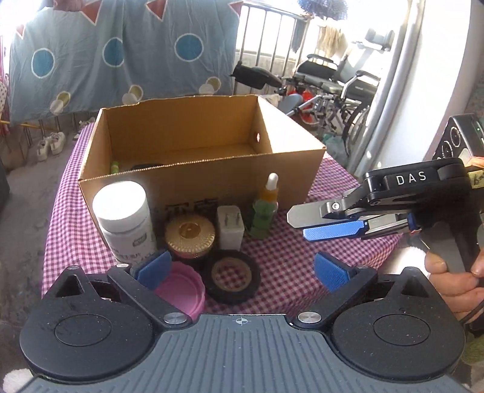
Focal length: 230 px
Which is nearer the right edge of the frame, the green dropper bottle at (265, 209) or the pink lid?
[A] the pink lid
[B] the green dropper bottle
B
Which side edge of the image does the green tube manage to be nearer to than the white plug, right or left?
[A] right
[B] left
B
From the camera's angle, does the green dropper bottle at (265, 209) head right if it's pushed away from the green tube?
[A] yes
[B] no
A
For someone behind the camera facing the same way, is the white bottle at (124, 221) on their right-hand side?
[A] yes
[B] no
B
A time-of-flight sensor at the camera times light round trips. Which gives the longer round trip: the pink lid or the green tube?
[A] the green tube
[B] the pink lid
A
